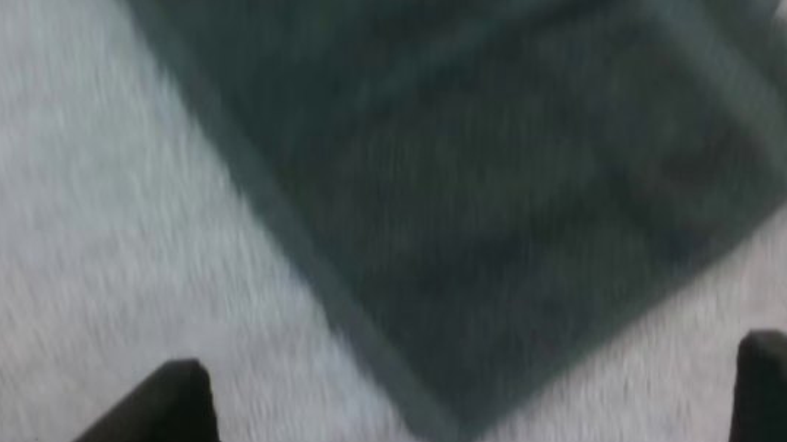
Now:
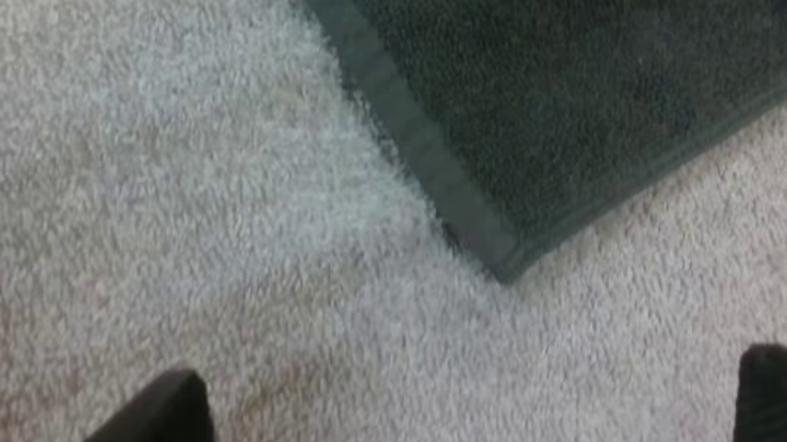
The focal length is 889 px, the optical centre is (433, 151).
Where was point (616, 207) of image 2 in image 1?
[538, 397]
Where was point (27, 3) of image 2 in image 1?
[116, 296]
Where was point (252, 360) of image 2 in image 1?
out of view
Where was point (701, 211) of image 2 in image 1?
[605, 394]
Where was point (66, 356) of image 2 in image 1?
out of view
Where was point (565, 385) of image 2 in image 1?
out of view
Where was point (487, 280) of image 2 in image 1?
out of view
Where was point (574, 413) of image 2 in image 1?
out of view
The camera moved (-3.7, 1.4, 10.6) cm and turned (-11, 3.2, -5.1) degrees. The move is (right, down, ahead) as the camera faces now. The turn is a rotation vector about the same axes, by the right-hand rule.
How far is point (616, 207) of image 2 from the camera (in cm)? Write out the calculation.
Same point in image 1: (538, 397)
Lens distortion: small
With the camera's turn undone = (538, 397) rotated by (11, -3.2, 5.1) degrees = (471, 226)
Disparity in x = 471 - 616 = -145 px
Pixels from centre = 471 - 433 = 38 px
Depth = (focal length * move right - pixels from centre * move ahead) / disparity = (889 * (-3.7) - 38 * 10.6) / (-145) = (-3289.3 - 402.8) / (-145) = -3692.1 / (-145) = 25.5 cm
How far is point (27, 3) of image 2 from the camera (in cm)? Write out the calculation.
Same point in image 1: (116, 296)
Lens distortion: small
With the camera's turn undone = (116, 296) rotated by (11, -3.2, 5.1) degrees = (58, 94)
Disparity in y = 94 - 3 = 91 px
Pixels from centre = 94 - 151 = -57 px
Depth = (focal length * move down - pixels from centre * move ahead) / disparity = (889 * 1.4 - (-57) * 10.6) / 91 = (1244.6 - (-604.2)) / 91 = 1848.8 / 91 = 20.3 cm
